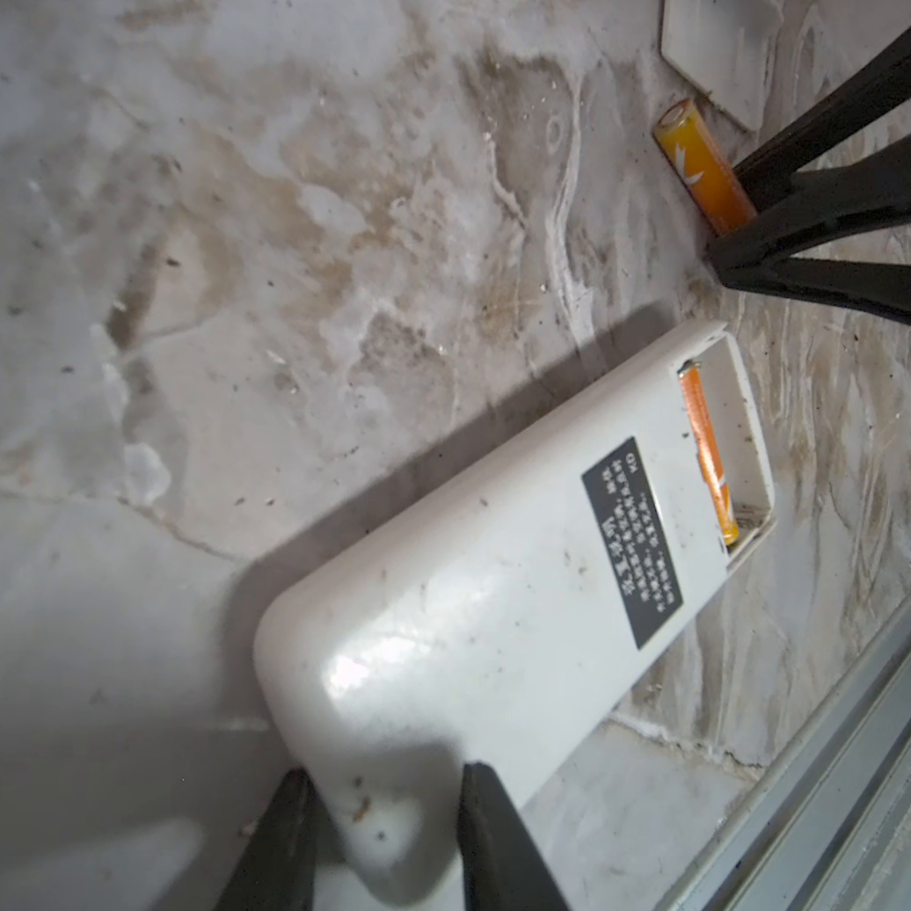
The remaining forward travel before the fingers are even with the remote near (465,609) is 0.015 m.
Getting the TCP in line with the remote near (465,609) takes 0.014 m to the right and 0.026 m up.
